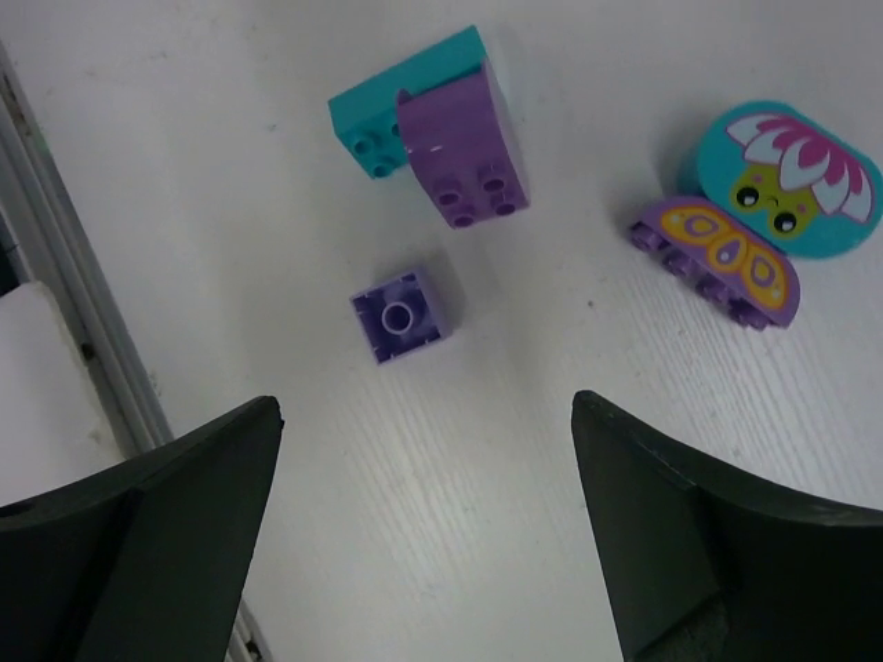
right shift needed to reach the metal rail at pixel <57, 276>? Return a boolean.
False

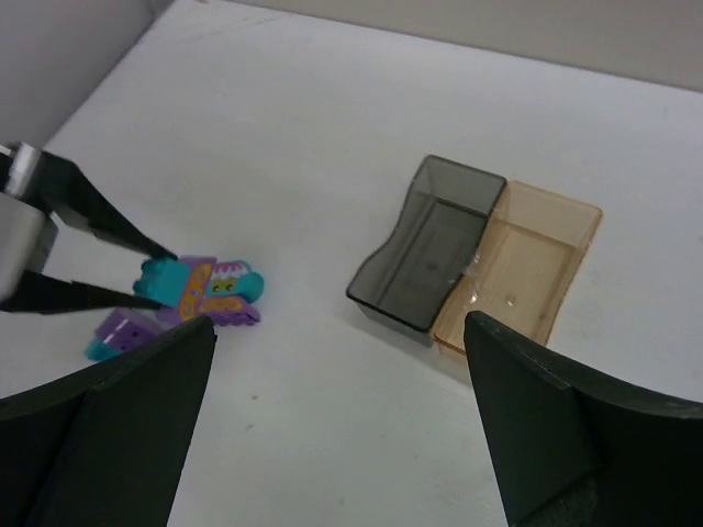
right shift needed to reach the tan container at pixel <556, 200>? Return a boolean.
True

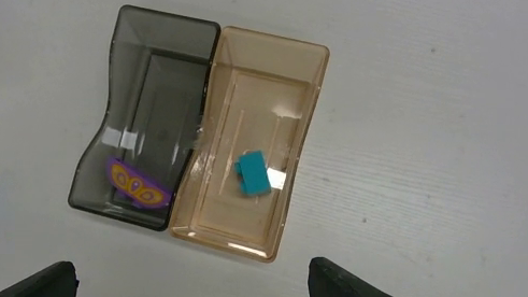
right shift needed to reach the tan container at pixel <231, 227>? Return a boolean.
True

